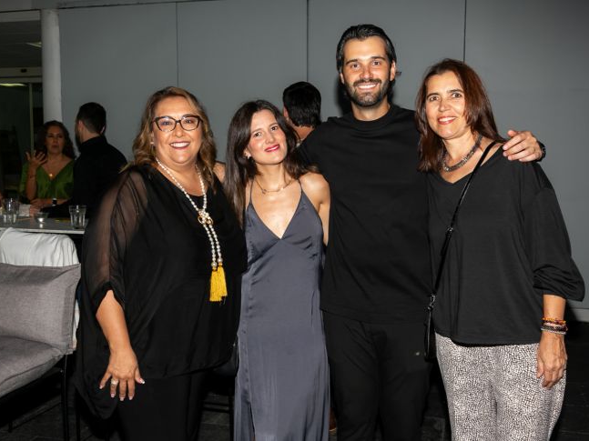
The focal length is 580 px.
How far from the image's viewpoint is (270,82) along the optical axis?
6.30 metres

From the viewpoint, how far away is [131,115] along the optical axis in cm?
671

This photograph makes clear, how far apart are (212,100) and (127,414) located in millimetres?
4832

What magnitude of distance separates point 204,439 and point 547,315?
7.37ft

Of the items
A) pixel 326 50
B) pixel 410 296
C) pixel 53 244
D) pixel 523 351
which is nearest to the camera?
pixel 523 351

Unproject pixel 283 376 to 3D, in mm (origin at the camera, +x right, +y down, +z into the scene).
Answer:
(-48, 682, 2506)

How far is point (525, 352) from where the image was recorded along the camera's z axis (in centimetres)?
195

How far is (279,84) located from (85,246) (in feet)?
14.8

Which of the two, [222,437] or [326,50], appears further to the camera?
[326,50]

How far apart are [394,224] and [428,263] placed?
21 cm

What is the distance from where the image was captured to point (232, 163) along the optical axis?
2.56m

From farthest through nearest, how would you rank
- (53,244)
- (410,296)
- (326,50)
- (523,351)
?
(326,50) > (53,244) > (410,296) > (523,351)

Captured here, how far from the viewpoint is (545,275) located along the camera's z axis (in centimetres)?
190

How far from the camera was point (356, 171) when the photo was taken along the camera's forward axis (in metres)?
2.46

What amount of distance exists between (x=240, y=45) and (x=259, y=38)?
0.75 feet

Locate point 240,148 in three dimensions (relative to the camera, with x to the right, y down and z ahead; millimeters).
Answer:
(-238, -319, 2554)

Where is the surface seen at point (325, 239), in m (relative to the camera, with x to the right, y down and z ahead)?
(0.14, 0.09, 2.61)

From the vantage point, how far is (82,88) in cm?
685

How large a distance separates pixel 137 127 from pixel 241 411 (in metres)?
4.79

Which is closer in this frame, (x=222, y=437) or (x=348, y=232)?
(x=348, y=232)

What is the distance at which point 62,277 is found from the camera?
9.72 ft

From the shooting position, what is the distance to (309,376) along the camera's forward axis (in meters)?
2.51

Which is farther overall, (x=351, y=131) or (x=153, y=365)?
(x=351, y=131)
